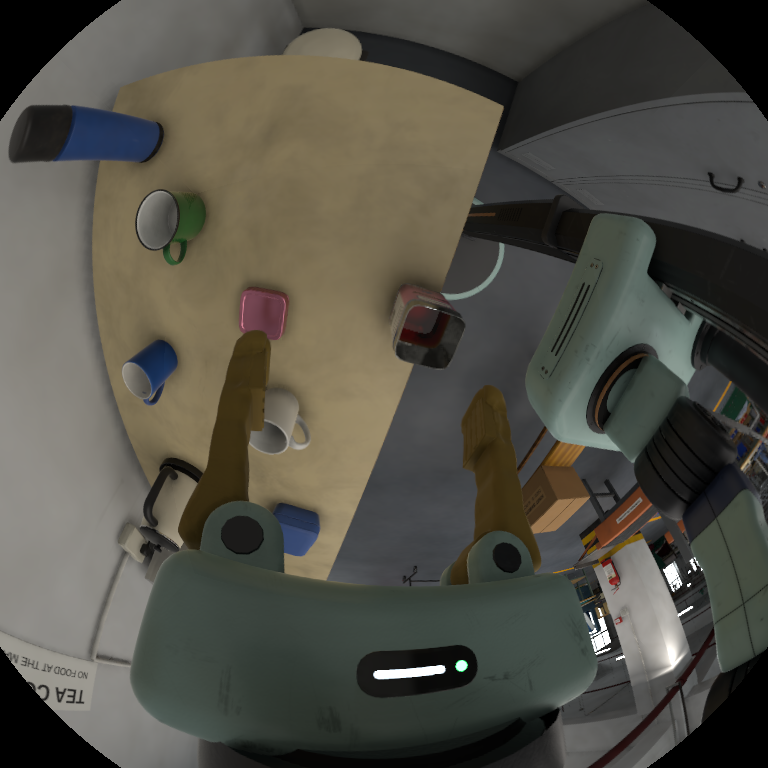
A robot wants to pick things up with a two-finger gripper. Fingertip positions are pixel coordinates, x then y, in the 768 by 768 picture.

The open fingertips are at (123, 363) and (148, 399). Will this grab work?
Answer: No

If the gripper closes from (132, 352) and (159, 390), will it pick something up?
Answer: Yes

